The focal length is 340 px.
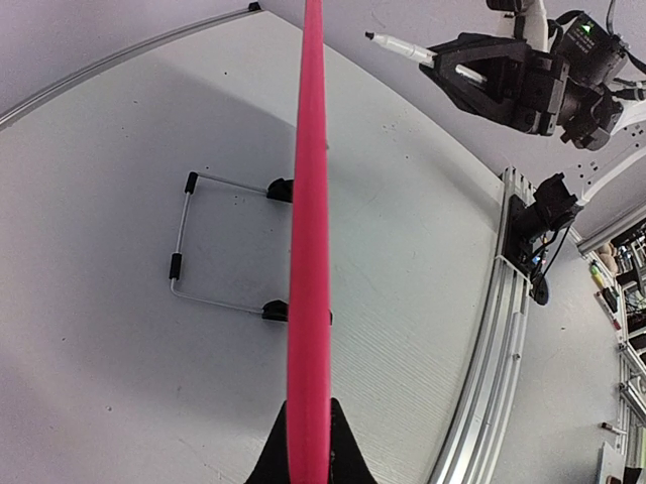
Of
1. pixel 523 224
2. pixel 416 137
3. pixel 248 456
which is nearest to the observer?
pixel 248 456

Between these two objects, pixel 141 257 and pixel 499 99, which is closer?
pixel 499 99

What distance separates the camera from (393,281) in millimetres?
441

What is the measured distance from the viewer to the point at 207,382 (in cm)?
29.7

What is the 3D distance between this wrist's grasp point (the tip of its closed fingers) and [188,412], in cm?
24.3

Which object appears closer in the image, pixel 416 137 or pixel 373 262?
pixel 373 262

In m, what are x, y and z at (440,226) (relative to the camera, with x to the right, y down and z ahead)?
(0.205, -0.015, 0.535)

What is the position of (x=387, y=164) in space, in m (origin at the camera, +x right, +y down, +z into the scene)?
(0.121, -0.119, 0.558)

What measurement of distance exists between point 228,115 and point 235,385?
0.371 meters

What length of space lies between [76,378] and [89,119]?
335 mm

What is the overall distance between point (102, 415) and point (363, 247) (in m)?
0.362

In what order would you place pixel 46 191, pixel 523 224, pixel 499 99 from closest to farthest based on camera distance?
pixel 499 99, pixel 46 191, pixel 523 224

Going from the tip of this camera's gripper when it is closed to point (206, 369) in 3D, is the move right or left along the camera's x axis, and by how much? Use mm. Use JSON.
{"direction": "left", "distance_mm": 104}

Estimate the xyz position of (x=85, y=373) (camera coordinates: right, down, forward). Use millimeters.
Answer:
(-213, 128, 253)

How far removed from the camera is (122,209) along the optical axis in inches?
13.67

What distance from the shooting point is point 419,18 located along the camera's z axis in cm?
60.9

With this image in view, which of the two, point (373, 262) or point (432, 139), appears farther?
point (432, 139)

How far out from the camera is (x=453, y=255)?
0.513m

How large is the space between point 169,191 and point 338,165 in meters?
0.254

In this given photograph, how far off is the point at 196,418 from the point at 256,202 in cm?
26.0

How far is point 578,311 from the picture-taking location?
0.595m

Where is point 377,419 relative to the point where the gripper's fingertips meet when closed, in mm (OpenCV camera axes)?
(68, 151, 244)

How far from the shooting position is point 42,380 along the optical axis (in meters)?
0.230

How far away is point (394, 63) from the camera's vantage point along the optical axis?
2.303 feet

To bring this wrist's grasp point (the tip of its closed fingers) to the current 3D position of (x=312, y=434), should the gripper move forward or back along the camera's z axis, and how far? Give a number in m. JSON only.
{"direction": "back", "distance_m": 0.044}

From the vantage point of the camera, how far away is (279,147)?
48.3cm

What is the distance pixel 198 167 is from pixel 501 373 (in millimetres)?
507
